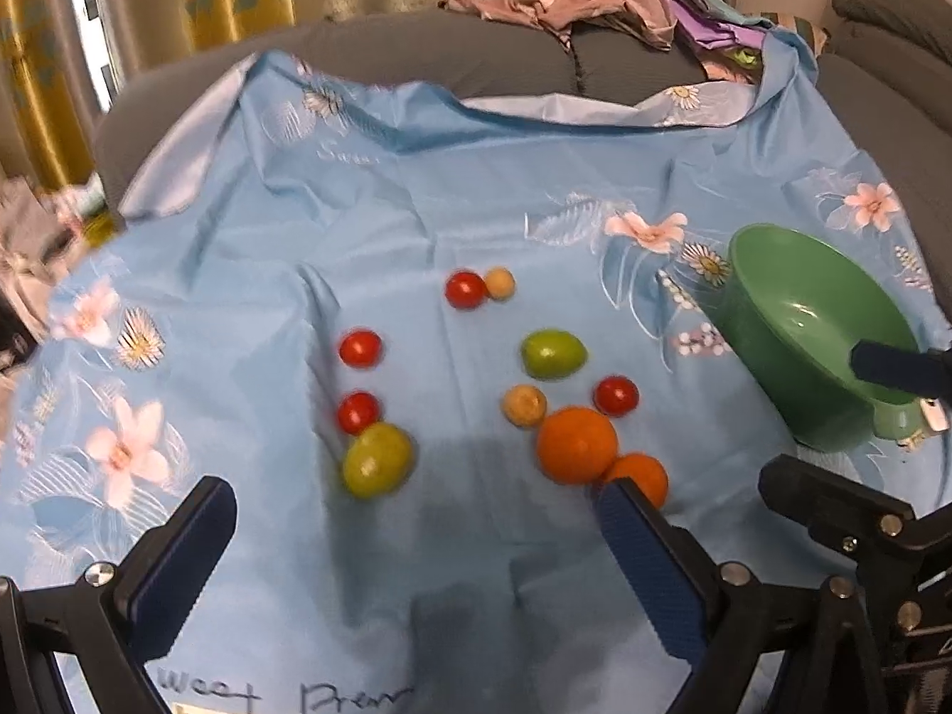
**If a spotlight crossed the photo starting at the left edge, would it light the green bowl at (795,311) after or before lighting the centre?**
After.

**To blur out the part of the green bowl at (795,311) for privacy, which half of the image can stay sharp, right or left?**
Left.

